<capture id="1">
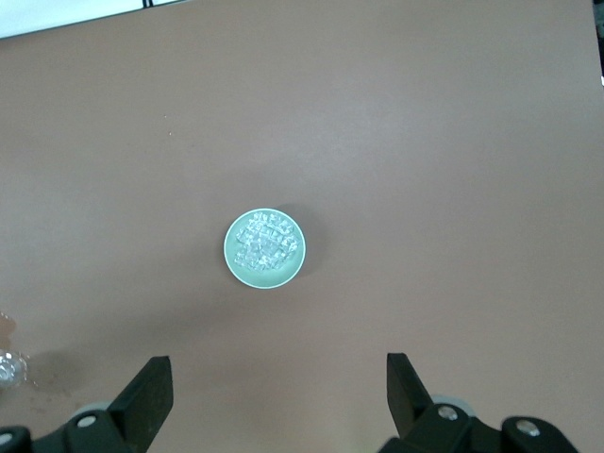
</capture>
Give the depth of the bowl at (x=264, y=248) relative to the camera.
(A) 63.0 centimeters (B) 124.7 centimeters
A
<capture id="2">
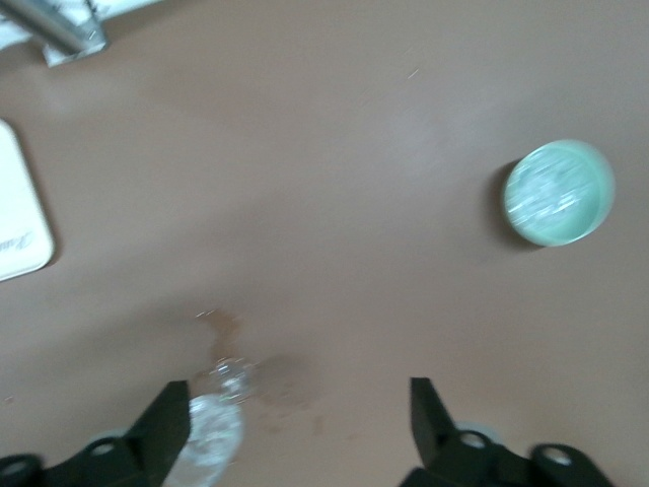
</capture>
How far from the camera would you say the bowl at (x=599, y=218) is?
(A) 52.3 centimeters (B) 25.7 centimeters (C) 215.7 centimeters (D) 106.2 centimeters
A
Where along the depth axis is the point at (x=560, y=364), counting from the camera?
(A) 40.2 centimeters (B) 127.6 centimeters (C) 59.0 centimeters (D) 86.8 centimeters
C
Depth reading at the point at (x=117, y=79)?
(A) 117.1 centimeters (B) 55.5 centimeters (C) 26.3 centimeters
B
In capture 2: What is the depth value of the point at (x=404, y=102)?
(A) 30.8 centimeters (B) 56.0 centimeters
B
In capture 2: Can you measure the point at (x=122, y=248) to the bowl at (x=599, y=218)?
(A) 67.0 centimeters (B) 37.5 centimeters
A
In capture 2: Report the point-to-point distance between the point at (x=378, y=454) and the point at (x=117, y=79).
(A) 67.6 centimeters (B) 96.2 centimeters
A
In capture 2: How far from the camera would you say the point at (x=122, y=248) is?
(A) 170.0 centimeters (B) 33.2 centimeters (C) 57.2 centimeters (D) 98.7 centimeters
C
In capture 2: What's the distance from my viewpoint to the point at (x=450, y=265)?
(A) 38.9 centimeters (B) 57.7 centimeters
B
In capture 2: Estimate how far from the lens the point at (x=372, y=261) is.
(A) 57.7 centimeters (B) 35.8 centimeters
A
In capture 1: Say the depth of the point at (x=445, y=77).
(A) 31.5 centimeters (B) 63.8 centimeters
B
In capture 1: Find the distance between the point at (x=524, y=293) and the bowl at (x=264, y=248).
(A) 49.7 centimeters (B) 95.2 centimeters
A
